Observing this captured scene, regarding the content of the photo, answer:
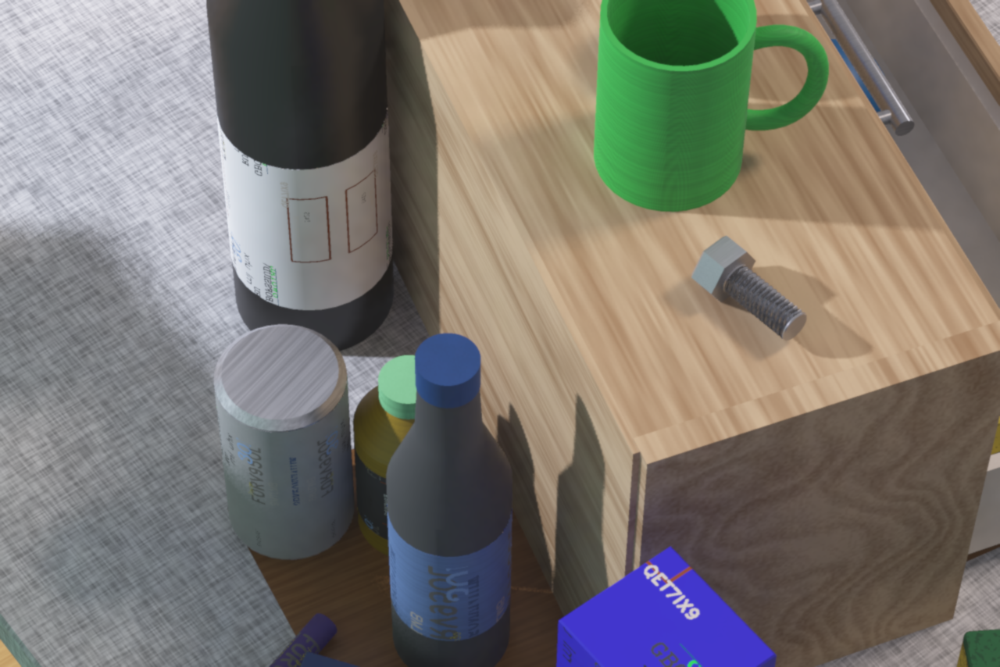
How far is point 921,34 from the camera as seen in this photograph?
1.715 m

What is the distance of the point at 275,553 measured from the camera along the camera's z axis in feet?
5.174

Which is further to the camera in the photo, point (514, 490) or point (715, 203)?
point (514, 490)

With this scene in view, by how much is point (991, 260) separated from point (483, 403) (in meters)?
0.304

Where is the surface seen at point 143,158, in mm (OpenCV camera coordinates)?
(-205, -101, 1754)

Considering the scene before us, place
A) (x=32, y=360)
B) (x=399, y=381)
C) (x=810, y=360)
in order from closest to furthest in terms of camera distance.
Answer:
(x=810, y=360)
(x=399, y=381)
(x=32, y=360)

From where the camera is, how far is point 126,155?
175.5 cm

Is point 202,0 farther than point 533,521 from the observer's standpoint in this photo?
Yes

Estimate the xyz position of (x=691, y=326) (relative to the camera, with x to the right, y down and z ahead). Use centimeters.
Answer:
(8.7, -0.3, 138.9)

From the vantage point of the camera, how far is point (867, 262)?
55.60 inches

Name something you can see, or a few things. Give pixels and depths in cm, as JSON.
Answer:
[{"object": "mug", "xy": [689, 109], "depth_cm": 137.4}, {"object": "bottle", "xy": [449, 518], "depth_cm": 142.8}]

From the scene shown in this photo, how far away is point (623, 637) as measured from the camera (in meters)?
1.305

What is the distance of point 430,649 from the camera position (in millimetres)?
1519

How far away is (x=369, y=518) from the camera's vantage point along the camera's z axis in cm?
157.1

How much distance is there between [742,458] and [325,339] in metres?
0.255

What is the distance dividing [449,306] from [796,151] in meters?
0.239

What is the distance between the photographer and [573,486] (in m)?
1.466

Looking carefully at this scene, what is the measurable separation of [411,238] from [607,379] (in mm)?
302
